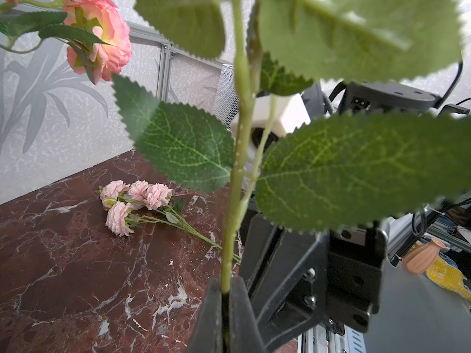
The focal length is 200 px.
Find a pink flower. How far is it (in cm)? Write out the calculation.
Position in the image: (158, 195)
Edge pixels: (158, 207), (159, 183)
Size in the image = sqrt((159 - 158)**2 + (207 - 183)**2) = 24 px
Actual size ~ 6.1 cm
Depth = focal length * actual size / size in the image = 200 * 6.1 / 24 = 50.8 cm
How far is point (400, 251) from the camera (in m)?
0.69
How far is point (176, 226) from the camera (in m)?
0.52
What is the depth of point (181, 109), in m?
0.07
